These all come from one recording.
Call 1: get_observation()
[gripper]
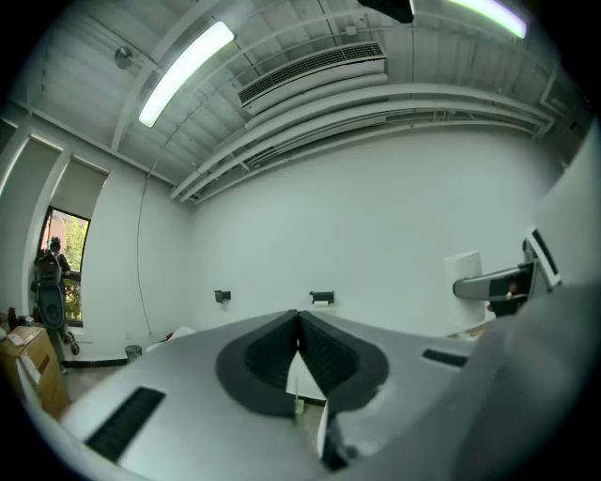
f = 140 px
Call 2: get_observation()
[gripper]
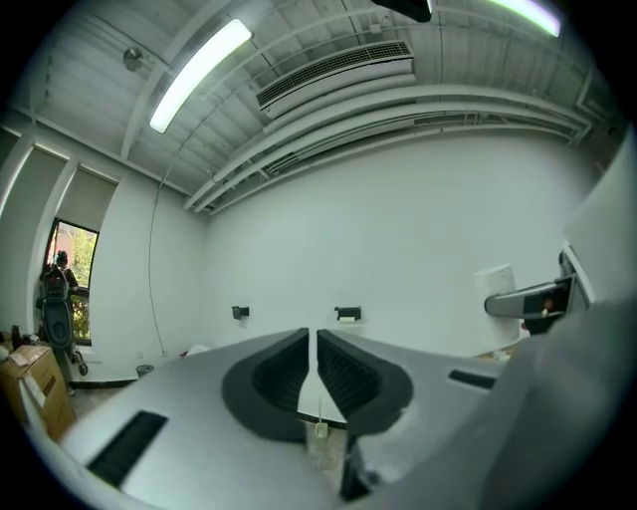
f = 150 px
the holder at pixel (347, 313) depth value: 1.01 metres
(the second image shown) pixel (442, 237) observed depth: 0.90 metres
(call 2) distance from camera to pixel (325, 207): 1.33 metres
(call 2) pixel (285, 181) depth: 1.63 metres
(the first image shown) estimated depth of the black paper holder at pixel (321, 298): 1.02 metres
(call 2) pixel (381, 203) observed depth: 1.13 metres
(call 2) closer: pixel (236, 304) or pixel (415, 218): pixel (415, 218)
